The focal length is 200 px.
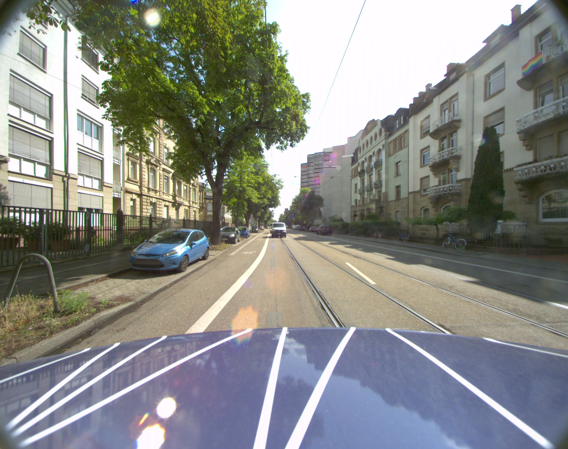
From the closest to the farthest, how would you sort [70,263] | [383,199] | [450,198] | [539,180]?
[70,263] → [539,180] → [450,198] → [383,199]

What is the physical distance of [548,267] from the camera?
8113 millimetres

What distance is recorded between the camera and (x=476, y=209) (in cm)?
1219

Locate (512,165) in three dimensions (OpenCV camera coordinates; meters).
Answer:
(17.34, -4.42, 15.11)

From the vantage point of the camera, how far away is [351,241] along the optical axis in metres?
20.9

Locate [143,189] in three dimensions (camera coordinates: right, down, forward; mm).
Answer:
(-14846, -3650, 21549)

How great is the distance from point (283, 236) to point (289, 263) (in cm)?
2085

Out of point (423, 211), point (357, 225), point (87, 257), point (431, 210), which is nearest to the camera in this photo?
point (87, 257)

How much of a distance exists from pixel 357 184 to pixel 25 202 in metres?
45.5

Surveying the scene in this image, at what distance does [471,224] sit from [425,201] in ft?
42.2

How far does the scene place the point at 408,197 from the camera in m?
26.8

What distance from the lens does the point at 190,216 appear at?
3379 centimetres

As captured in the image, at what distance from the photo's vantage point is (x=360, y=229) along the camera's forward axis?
1085 inches

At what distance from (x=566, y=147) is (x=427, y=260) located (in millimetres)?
12347

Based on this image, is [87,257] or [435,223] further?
[435,223]

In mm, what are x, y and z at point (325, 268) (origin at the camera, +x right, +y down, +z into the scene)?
(1634, 1690, 7712)

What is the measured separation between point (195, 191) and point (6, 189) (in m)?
26.0

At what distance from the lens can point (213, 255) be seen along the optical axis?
11242mm

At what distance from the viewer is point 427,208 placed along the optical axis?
79.0ft

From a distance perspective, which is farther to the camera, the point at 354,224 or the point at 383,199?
the point at 383,199

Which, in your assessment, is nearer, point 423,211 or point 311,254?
point 311,254

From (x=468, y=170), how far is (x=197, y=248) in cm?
2360

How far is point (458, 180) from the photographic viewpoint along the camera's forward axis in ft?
62.3
